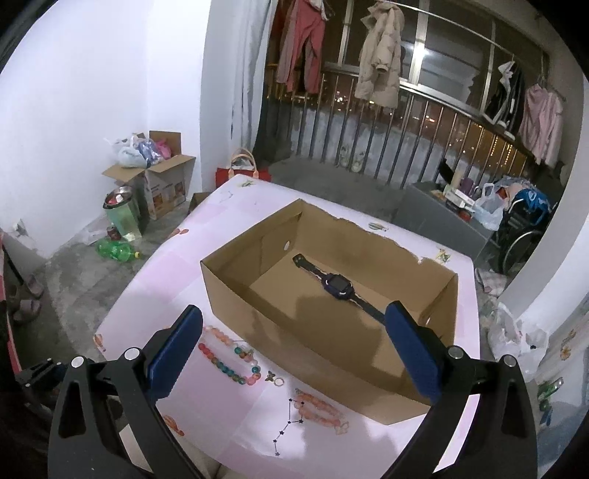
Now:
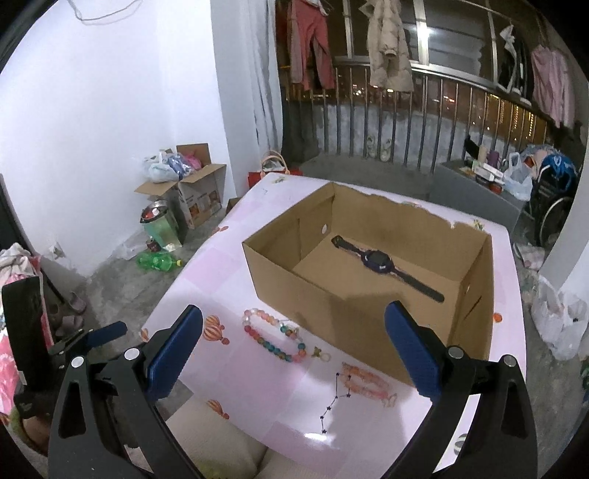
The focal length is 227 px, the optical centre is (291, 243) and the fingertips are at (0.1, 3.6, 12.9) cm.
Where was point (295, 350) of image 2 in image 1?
[249, 373]
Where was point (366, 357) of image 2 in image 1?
[320, 385]
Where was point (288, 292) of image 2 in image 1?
[243, 314]
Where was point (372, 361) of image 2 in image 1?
[325, 390]
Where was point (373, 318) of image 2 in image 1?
[328, 347]
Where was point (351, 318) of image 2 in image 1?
[306, 346]
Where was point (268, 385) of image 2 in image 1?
[223, 405]
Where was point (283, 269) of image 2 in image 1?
[237, 295]
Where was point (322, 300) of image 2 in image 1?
[277, 326]
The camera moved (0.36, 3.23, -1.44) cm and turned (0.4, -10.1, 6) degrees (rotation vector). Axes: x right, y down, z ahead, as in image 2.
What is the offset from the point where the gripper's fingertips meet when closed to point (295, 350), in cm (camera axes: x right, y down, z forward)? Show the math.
Same point in image 1: (249, 373)
Lens distortion: too large to triangulate
Estimated depth ≈ 27.3 cm
Right of the camera ≈ 0.5 cm
Down from the camera ≈ 13.9 cm
From the fingertips = (right, down, depth) − fingertips = (0.5, 13.9, 27.3) − (0.1, 3.6, 12.9) = (0.4, 10.3, 14.4) cm
Between the fingers? no
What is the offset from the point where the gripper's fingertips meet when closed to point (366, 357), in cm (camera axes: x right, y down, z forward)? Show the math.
Same point in image 1: (320, 385)
Lens distortion: too large to triangulate
Estimated depth ≈ 23.2 cm
Right of the camera ≈ 8.9 cm
Down from the camera ≈ 13.3 cm
From the fingertips = (right, down, depth) − fingertips = (8.9, 13.3, 23.2) − (0.1, 3.6, 12.9) = (8.8, 9.7, 10.3) cm
Between the fingers? no
